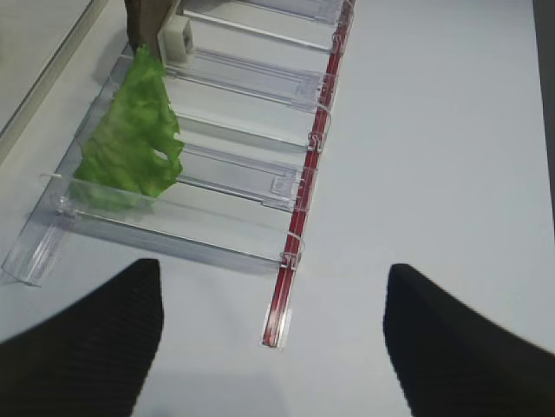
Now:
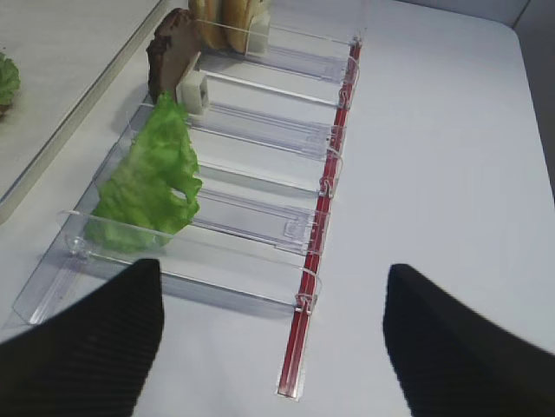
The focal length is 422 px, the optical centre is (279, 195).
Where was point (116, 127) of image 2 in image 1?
[98, 77]
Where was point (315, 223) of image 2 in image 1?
[302, 180]
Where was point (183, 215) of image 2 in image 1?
[166, 175]
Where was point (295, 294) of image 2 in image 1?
[280, 252]
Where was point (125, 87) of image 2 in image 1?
[105, 31]
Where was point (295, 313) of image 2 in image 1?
[280, 269]
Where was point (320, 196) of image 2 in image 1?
[309, 151]
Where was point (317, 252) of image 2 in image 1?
[304, 209]
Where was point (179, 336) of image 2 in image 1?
[168, 292]
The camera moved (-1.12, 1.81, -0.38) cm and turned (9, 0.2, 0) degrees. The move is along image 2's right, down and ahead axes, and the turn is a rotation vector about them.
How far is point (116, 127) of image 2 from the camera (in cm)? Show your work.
In image 1: (98, 77)
Lens distortion: small
Corrected for the turn = (98, 77) rotated by (-9, -0.2, 0) degrees = (102, 146)
Shift in y = 146 - 127 = 19 px
Pixels from centre = 146 - 195 = -49 px
Depth = (focal length × move down - pixels from centre × move ahead) / shift = (422 × 1.81 - (-49) × (-0.38)) / 19 = (763.82 - 18.62) / 19 = 745.2 / 19 = 39.2 cm
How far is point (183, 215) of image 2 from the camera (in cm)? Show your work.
In image 1: (166, 175)
Lens distortion: small
Corrected for the turn = (166, 175) rotated by (-9, -0.2, 0) degrees = (164, 242)
Shift in y = 242 - 215 = 27 px
Pixels from centre = 242 - 195 = 47 px
Depth = (focal length × move down - pixels from centre × move ahead) / shift = (422 × 1.81 - 47 × (-0.38)) / 27 = (763.82 - (-17.86)) / 27 = 781.68 / 27 = 29.0 cm
